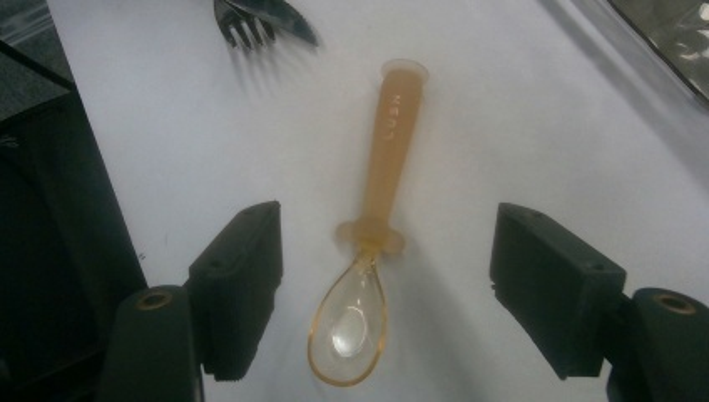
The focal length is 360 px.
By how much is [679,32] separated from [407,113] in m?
0.117

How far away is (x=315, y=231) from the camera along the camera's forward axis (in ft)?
0.505

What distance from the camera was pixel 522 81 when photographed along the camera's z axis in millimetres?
166

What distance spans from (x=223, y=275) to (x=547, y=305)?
0.211ft

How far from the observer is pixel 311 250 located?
152mm

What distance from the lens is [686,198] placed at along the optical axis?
14.6cm

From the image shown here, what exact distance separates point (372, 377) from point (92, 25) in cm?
22.5

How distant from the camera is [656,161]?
0.496ft

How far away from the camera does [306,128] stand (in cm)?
16.8

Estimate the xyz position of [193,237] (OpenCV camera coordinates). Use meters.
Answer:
(-0.070, 0.016, 0.157)

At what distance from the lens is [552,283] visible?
7.2 centimetres

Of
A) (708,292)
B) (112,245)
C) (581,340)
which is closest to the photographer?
(581,340)

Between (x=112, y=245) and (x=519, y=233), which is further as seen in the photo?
(x=112, y=245)

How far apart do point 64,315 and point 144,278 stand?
86 mm

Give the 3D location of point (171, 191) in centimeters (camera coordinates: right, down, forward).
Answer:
(-8.3, -0.4, 16.4)

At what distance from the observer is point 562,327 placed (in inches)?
2.72

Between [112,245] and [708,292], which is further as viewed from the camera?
[112,245]
